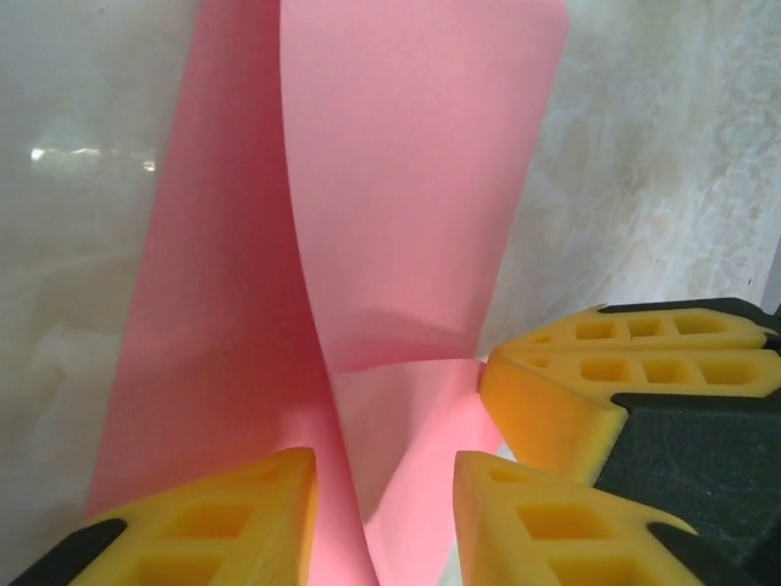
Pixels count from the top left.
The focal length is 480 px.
Lining my fingers up with the thin matte salmon-pink paper sheet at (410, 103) takes a sideways move of 0.5cm right.
In the tool frame, the up-or-down offset from the tool line to the thin matte salmon-pink paper sheet is 6.4cm up.
The forward offset of the thin matte salmon-pink paper sheet from the gripper's fingertips along the tool axis is 3.9cm.
